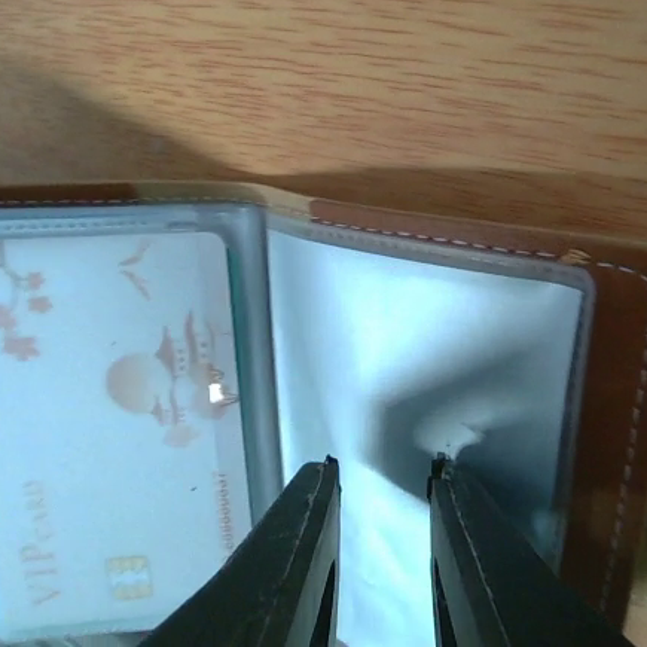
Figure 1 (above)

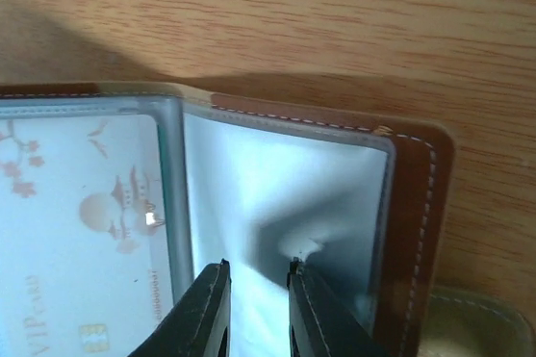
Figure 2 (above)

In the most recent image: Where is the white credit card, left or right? left
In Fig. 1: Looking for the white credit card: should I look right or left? left
